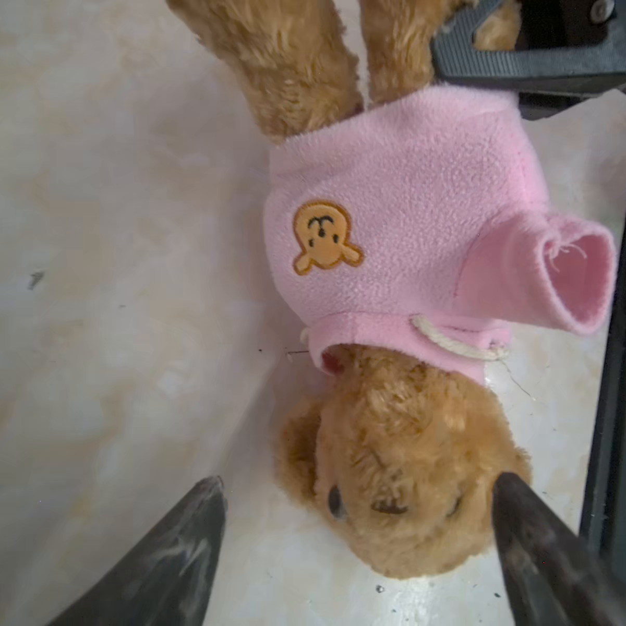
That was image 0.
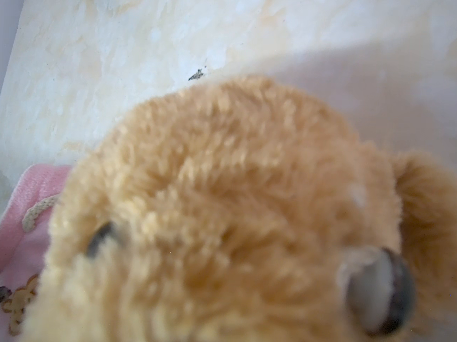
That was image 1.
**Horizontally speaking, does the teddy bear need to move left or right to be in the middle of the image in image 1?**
Right

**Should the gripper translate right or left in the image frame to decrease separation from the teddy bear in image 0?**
Right

